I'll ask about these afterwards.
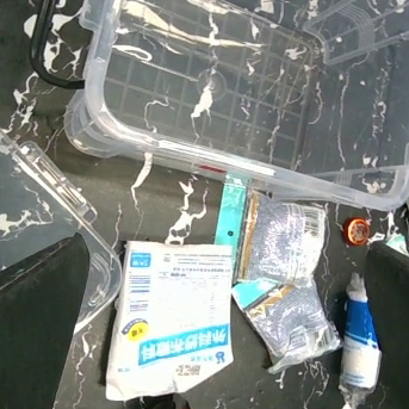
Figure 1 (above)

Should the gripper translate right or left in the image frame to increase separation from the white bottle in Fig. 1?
Left
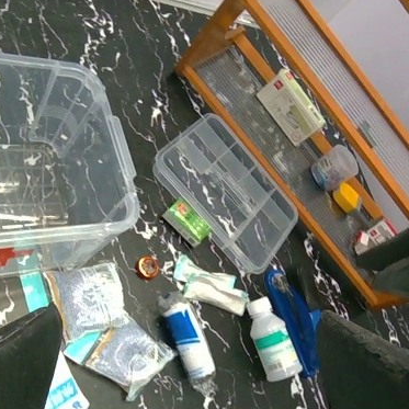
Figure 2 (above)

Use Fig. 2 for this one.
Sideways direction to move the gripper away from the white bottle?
Left
